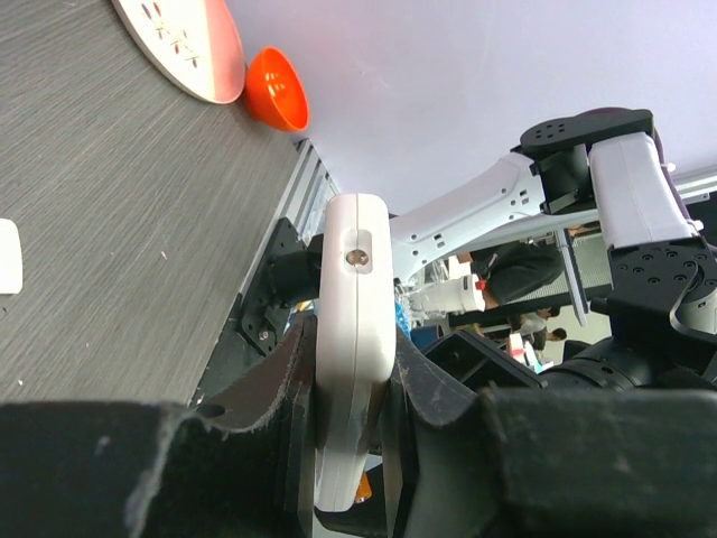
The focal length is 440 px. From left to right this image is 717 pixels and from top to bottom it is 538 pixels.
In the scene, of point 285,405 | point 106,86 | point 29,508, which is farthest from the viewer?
point 106,86

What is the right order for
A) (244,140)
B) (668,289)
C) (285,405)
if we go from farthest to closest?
(244,140) → (668,289) → (285,405)

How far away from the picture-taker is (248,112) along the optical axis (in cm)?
59.3

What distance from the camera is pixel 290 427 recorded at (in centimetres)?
7.3

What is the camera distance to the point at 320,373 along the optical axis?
0.091 m

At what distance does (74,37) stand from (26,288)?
223mm

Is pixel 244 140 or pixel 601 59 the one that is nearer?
pixel 244 140

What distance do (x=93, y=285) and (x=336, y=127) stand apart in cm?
50.5

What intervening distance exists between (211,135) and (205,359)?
260 millimetres

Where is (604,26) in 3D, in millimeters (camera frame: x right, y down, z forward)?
(329, -329, 584)

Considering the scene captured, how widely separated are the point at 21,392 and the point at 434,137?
25.40 inches

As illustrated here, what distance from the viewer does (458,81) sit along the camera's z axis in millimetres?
662

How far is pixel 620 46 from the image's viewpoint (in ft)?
1.973

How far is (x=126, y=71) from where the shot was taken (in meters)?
0.408

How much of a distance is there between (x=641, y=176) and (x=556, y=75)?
344mm

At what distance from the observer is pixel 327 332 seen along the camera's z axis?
90 mm

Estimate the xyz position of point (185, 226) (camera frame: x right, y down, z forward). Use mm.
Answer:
(-173, -44, 436)

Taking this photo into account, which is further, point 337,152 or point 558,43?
point 337,152

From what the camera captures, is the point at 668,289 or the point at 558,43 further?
the point at 558,43

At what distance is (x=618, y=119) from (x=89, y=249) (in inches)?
19.25

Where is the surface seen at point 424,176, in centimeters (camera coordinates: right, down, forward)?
(11.6, -17.0, 79.0)

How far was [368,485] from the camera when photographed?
21.6 centimetres

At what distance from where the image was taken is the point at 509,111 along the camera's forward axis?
69.0 cm
